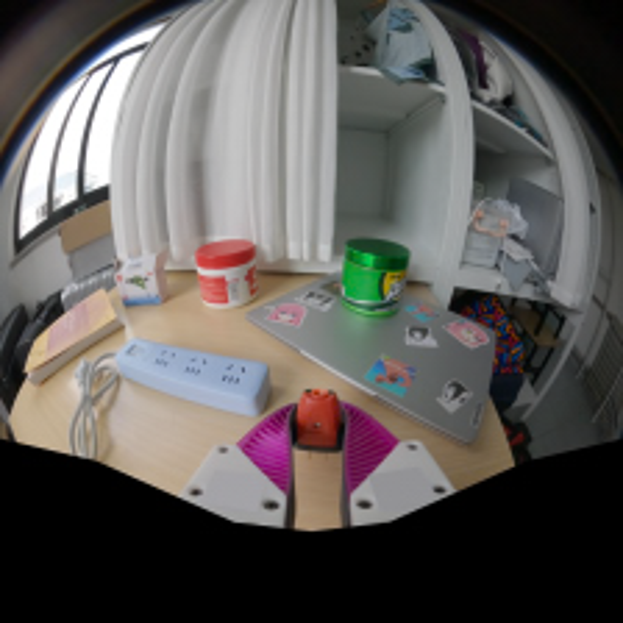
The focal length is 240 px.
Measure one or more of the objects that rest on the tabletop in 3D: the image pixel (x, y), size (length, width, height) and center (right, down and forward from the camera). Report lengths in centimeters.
- blue power strip: [215, 382]; [18.3, 4.4, 3.2]; [-12.9, 6.7, 21.7] cm

